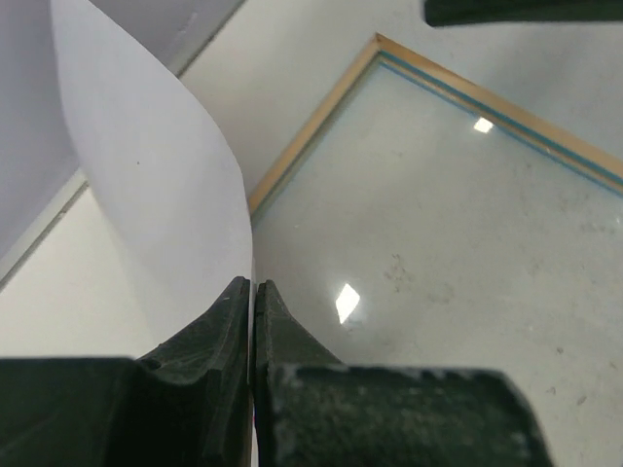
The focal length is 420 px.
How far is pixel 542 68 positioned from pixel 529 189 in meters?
0.133

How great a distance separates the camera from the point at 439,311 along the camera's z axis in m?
0.425

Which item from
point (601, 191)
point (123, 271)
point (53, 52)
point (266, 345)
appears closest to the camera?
point (266, 345)

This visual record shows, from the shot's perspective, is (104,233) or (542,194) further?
(104,233)

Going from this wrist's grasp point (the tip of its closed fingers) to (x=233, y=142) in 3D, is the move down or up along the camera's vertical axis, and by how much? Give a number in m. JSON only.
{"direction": "up", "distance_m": 0.125}

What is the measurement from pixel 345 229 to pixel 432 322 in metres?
0.127

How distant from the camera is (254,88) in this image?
49.8cm

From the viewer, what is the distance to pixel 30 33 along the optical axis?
369mm

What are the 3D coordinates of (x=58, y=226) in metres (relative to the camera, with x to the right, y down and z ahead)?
(-0.313, -0.009, 0.492)

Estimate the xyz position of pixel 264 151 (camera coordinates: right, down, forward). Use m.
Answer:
(-0.055, -0.094, 0.480)

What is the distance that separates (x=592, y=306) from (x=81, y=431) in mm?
475

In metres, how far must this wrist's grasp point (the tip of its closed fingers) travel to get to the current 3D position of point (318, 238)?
0.306

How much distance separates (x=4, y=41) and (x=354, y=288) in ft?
1.327

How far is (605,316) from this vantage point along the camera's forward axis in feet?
1.343

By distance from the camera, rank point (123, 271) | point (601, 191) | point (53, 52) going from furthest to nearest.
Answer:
1. point (123, 271)
2. point (601, 191)
3. point (53, 52)

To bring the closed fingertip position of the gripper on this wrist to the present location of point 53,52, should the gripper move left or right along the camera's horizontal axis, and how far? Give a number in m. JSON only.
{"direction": "left", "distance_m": 0.240}

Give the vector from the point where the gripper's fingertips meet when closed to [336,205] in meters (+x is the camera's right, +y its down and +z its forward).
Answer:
(0.045, -0.048, 0.310)

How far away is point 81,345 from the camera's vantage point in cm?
45.7

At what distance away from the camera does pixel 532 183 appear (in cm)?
44.1

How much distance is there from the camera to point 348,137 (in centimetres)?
47.2

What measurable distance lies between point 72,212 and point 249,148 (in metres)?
0.235

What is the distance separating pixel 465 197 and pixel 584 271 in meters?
0.126

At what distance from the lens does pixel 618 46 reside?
0.461 m

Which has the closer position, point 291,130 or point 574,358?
point 574,358

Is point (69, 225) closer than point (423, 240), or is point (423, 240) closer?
point (423, 240)

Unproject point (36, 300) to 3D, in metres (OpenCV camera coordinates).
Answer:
(-0.332, 0.081, 0.475)

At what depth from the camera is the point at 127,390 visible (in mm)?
34
